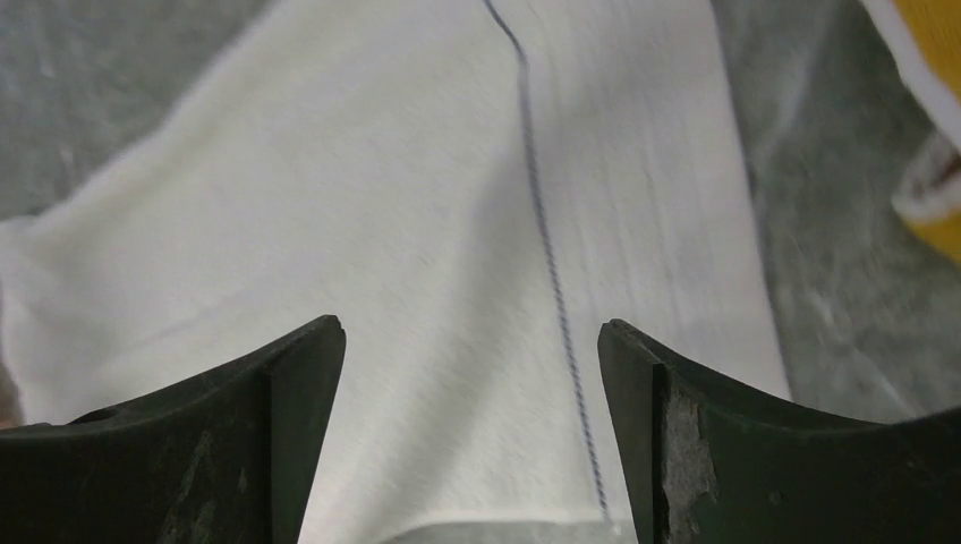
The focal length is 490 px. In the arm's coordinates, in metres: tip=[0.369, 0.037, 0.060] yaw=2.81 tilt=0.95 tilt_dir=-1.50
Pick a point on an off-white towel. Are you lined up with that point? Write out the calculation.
Off-white towel: at (325, 193)
Where the gripper would land, going straight down: (540, 313)
Error right in the image ≈ -0.116 m
Error up in the image ≈ 0.055 m
Image right, in the arm's axes = (cos(yaw), sin(yaw)) = (cos(2.81), sin(2.81)) = (-0.946, 0.326)
Image up, in the arm's axes = (-sin(yaw), cos(yaw)) = (-0.326, -0.946)
Move = error right × image right + error up × image up = -0.116 × (-0.946, 0.326) + 0.055 × (-0.326, -0.946) = (0.092, -0.090) m
Goal = tip + move = (0.369, 0.037) + (0.092, -0.090) = (0.461, -0.053) m
Length of the move = √(0.092² + (-0.090)²) = 0.129 m
Lined up (within 0.02 m)? 0.129 ≥ 0.02, so no
